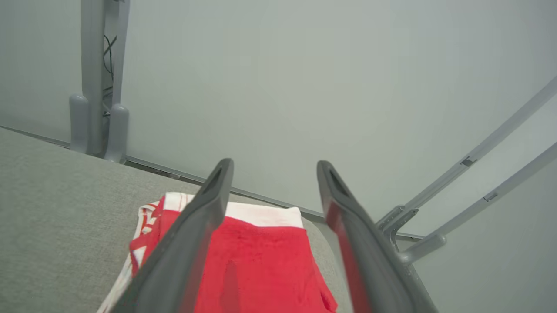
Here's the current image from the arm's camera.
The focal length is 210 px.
Camera-to-point x=147, y=126 range?
=> 54.8 centimeters
Who's farther from the camera here, point x=146, y=180 or point x=123, y=221?
=> Point x=146, y=180
Which is farther away in this picture, point x=179, y=69 or point x=207, y=11?
=> Point x=179, y=69
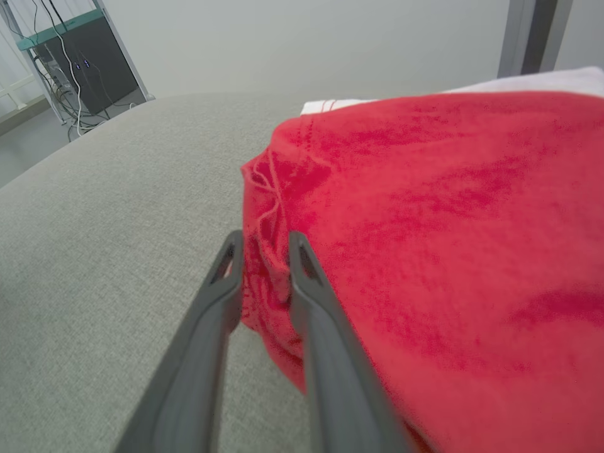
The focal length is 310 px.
Camera-to-point x=87, y=418 range?
=> 13.5 centimeters
Who's farther from the camera here, point x=90, y=394 or point x=482, y=58?
=> Point x=482, y=58
Which is farther away in this picture, point x=93, y=438 or point x=286, y=23?
=> Point x=286, y=23
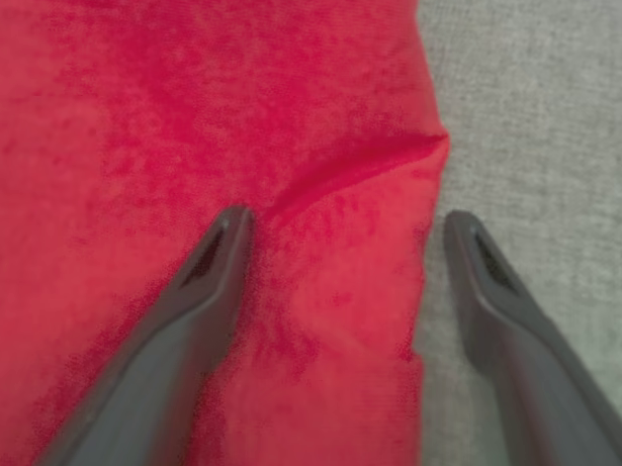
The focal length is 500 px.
Camera-to-point x=436, y=273 range?
=> 9.8 centimeters
Who's farther from the camera here, point x=146, y=166 or point x=461, y=336?
=> Point x=146, y=166
Which is farther away in this picture, point x=455, y=107 or point x=615, y=320?
=> Point x=455, y=107
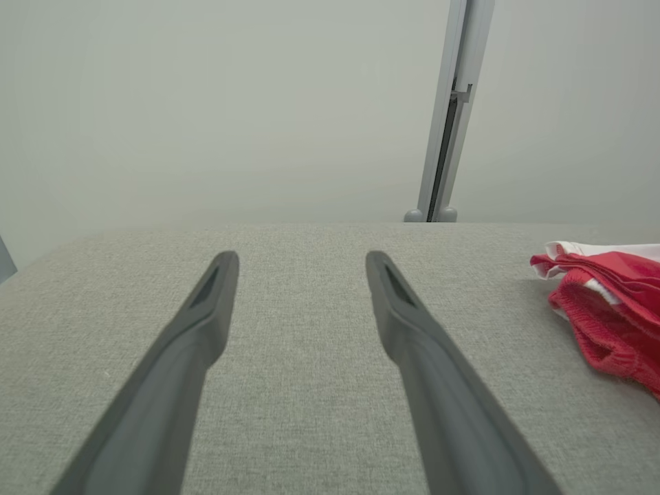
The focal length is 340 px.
Camera-to-point x=561, y=420 range?
=> 19.8 centimeters
Who's farther from the camera here, point x=141, y=440 or point x=119, y=322?
=> Point x=119, y=322
Which is farther away in this picture, point x=81, y=105 or point x=7, y=264?
=> Point x=7, y=264
